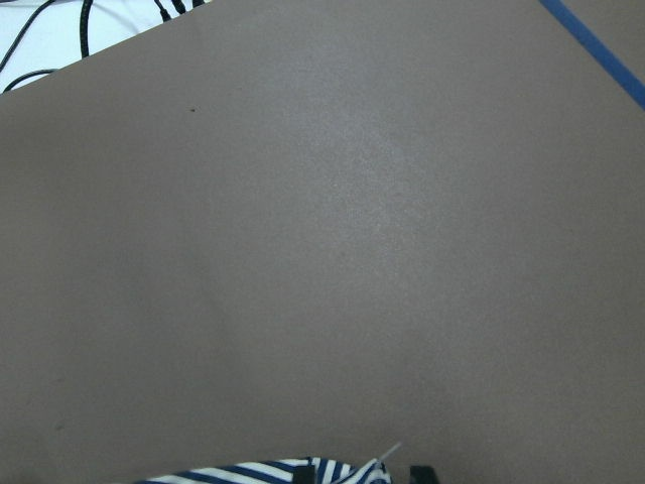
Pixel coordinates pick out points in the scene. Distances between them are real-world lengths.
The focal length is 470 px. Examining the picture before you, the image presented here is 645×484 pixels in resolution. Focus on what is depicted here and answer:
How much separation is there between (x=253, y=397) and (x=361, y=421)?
4.8 cm

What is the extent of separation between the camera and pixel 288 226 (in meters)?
0.236

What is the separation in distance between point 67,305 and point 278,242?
11.0 centimetres

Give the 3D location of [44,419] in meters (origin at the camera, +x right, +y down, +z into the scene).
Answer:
(-0.127, 0.082, 0.211)

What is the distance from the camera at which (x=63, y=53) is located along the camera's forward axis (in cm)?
45.5

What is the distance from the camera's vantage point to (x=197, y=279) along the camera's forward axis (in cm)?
23.0

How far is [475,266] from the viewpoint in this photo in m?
0.216

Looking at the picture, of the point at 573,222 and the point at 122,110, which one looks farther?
the point at 122,110

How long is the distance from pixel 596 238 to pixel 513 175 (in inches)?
1.86

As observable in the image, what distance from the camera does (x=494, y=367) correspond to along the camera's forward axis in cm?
19.8

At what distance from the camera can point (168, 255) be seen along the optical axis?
0.237 metres

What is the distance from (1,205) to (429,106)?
0.807ft

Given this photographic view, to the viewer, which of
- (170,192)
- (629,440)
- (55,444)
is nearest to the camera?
(629,440)

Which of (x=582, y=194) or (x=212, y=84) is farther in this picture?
(x=212, y=84)

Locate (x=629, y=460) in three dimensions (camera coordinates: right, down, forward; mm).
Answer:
(118, 85, 178)

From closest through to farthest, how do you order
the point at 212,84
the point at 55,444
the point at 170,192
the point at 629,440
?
the point at 629,440
the point at 55,444
the point at 170,192
the point at 212,84

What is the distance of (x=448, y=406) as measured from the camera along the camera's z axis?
194 mm

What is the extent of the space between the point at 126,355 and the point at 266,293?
0.234ft

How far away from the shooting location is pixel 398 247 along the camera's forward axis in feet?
0.736

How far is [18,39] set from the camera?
470 mm

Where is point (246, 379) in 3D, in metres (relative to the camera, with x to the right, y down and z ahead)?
(-0.034, 0.062, 0.207)

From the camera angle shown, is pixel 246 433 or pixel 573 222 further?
pixel 573 222

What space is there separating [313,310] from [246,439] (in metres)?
0.062
